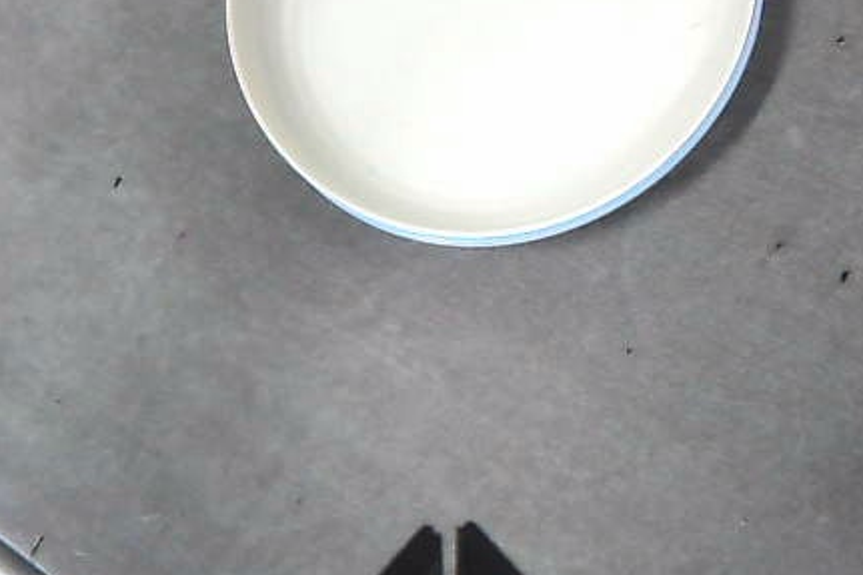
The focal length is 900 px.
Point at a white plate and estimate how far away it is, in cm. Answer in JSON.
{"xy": [493, 39], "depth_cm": 36.6}
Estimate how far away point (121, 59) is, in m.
0.41
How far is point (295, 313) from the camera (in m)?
0.37
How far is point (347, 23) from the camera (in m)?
0.38
